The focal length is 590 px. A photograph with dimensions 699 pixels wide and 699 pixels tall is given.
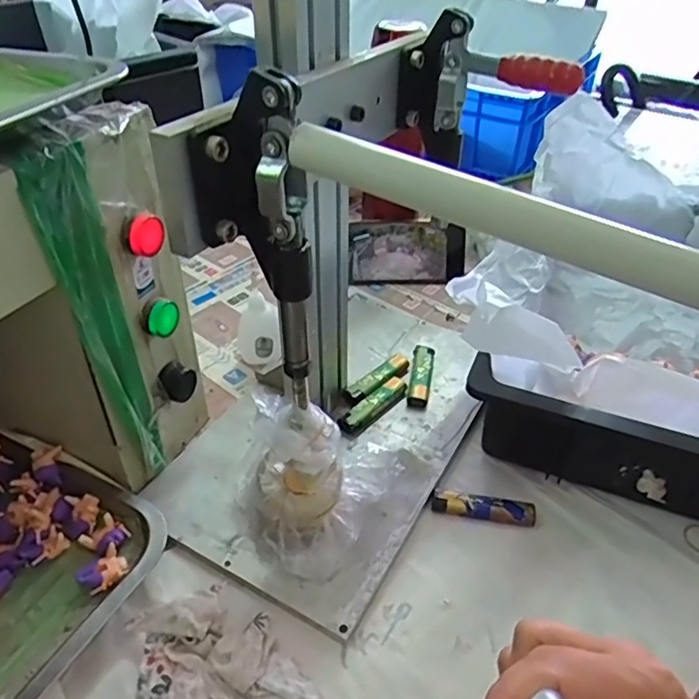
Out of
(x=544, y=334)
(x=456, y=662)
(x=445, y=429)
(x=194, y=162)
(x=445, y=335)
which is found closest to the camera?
(x=194, y=162)

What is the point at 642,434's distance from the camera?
417 mm

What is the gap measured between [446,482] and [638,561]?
0.150 m

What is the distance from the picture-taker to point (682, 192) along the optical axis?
669mm

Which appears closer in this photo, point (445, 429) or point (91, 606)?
point (91, 606)

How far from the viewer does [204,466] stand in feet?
1.625

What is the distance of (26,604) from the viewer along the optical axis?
0.393 metres

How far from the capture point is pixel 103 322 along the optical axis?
1.256 ft

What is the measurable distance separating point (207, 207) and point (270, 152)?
0.042 meters

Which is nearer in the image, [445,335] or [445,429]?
[445,429]

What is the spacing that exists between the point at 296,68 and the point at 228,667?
14.40 inches

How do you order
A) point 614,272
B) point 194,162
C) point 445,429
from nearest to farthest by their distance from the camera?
point 614,272 < point 194,162 < point 445,429

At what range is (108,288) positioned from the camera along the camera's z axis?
0.379 m

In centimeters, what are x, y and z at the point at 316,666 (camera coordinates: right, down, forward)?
(-2.1, 20.4, 37.8)

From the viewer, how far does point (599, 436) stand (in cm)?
43.3

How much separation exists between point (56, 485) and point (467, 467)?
33.4 cm

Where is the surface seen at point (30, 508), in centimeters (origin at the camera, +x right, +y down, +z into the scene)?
(-23.3, 11.6, 42.9)

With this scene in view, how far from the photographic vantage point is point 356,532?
1.414 feet

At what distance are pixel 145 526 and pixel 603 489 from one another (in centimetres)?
36.2

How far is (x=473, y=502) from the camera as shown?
0.465 m

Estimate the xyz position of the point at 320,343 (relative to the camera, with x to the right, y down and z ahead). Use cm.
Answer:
(-2.4, -0.5, 48.5)

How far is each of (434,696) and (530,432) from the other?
20.3 cm

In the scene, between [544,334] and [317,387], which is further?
[317,387]
